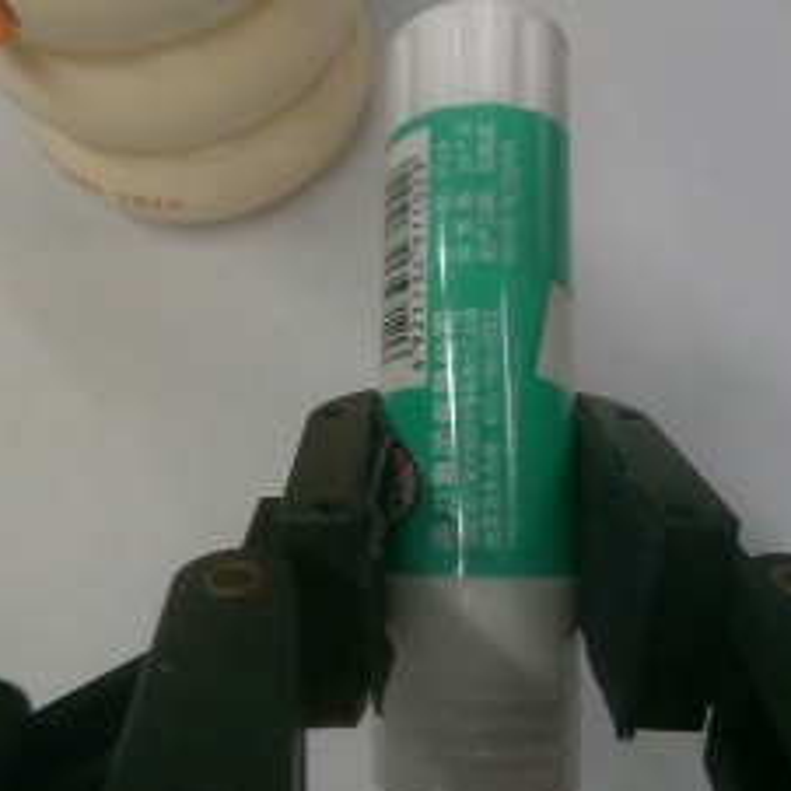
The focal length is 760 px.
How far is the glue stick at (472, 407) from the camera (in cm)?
9.6
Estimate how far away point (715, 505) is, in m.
0.08
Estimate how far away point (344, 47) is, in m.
0.20
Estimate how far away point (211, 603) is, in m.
0.07
